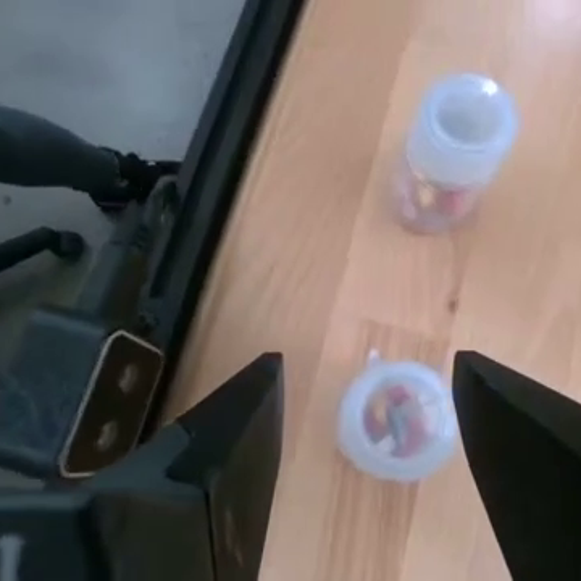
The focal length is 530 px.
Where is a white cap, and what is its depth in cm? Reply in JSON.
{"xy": [465, 126], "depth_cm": 16.0}
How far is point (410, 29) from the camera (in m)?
0.243
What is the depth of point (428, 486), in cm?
19.0
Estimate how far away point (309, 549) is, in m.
0.184
